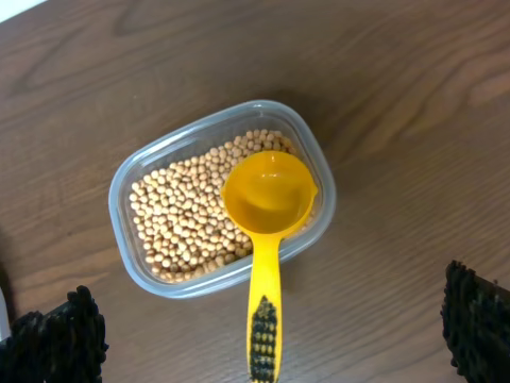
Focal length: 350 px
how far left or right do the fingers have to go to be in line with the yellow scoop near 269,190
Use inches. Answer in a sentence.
In the left-right direction, the yellow scoop near 269,190 is displaced from the claw by 0.2 in to the right.
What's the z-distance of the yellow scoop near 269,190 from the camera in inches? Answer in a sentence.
The camera's distance to the yellow scoop near 269,190 comes out to 10.3 in.
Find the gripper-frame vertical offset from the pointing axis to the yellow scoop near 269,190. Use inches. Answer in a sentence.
The gripper's vertical error to the yellow scoop near 269,190, expressed in its own frame, is 1.5 in down.
